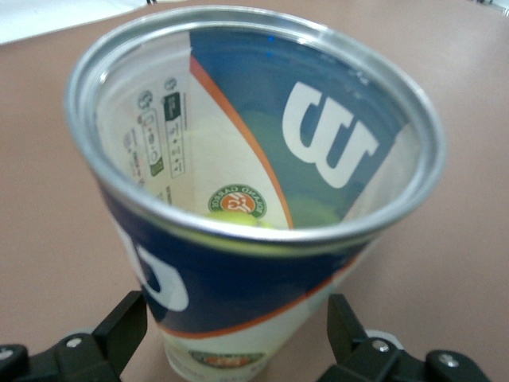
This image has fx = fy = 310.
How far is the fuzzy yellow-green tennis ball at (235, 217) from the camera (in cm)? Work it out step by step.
Actual size ≈ 3.5 cm
Edges: (208, 214), (262, 221)
Size in the image = √((262 - 208)² + (221 - 214)²) = 54 px
Depth = focal length × actual size / size in the image = 310 × 3.5 / 54 = 20.1 cm
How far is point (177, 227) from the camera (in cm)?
6.8
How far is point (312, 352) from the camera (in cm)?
22.4
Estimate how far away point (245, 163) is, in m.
0.174
